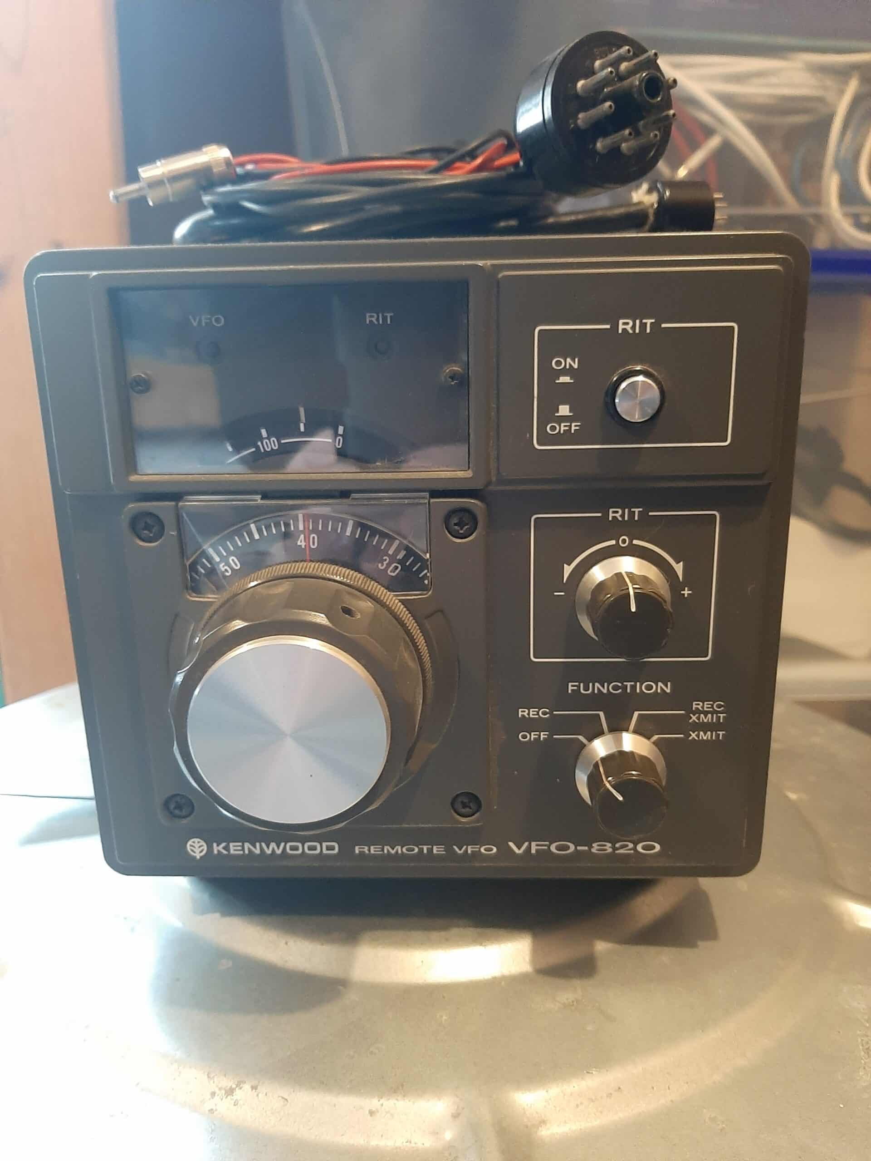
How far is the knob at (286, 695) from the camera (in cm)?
19.2
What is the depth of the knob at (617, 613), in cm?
19.2
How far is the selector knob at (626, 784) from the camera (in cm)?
20.3
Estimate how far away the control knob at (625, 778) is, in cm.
20.3
